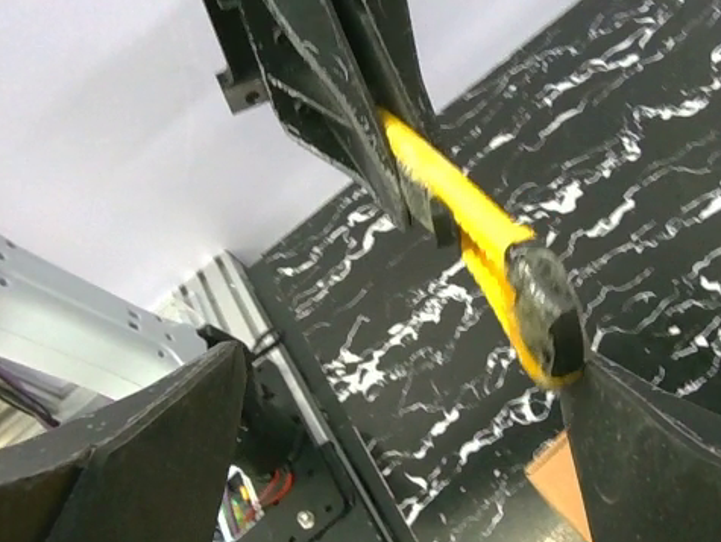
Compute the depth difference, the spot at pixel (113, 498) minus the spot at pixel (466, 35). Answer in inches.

Approximately -26.5 in

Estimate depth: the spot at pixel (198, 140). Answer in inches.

Approximately 27.6 in

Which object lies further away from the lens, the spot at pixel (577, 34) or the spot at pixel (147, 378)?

The spot at pixel (577, 34)

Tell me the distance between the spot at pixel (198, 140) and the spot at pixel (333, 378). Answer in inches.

Approximately 12.7 in

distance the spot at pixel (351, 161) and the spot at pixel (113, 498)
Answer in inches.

Approximately 6.1 in

